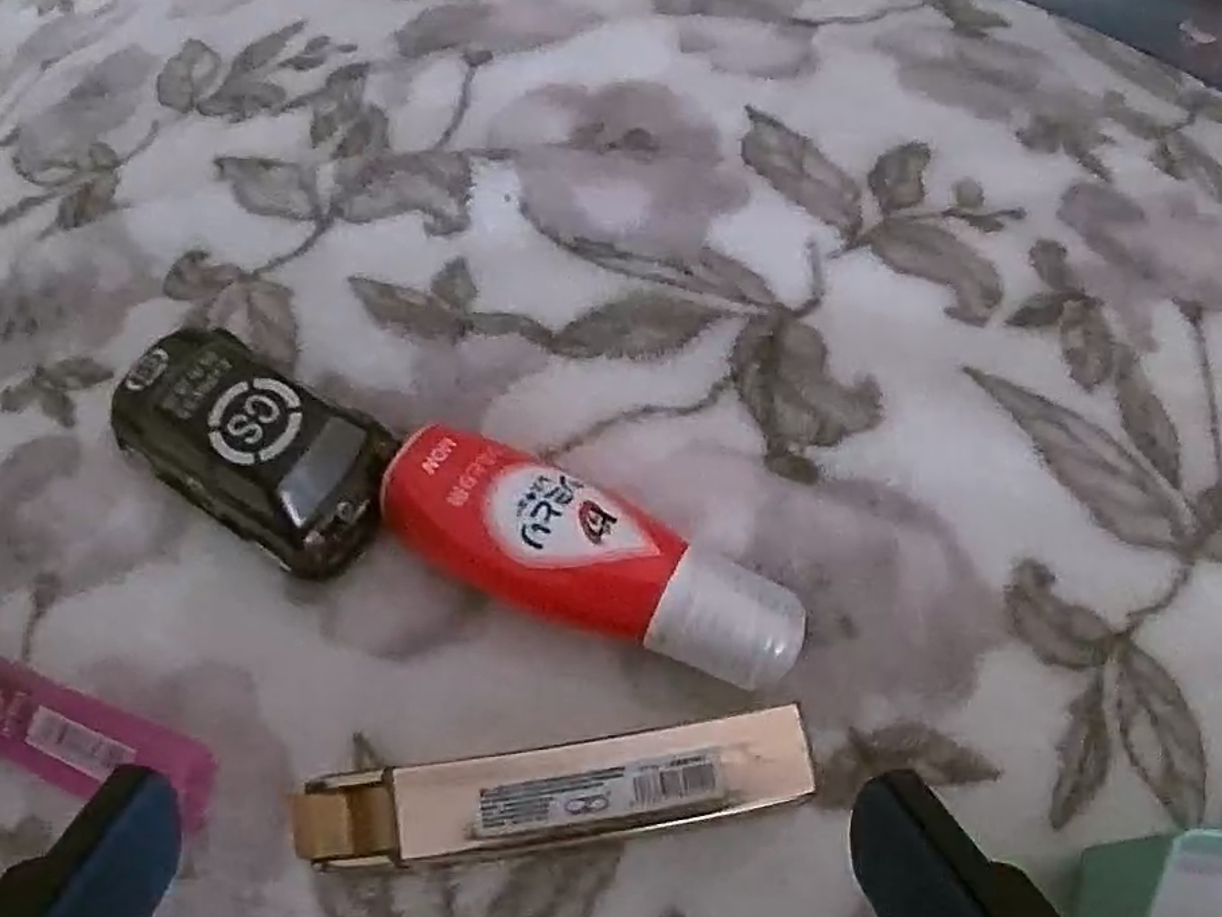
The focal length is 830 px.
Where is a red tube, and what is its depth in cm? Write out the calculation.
Pixel: (491, 513)
Opposite edges: (388, 469), (798, 652)
Size in pixels = √((798 - 388)² + (652 - 469)²) = 449 px
True size ≈ 7.6 cm
Depth = focal length × true size / size in pixels = 830 × 7.6 / 449 = 14.0 cm
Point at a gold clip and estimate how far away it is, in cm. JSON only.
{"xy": [386, 818], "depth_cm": 12.1}
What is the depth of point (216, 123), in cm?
22.6
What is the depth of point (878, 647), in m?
0.138
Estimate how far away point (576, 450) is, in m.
0.159
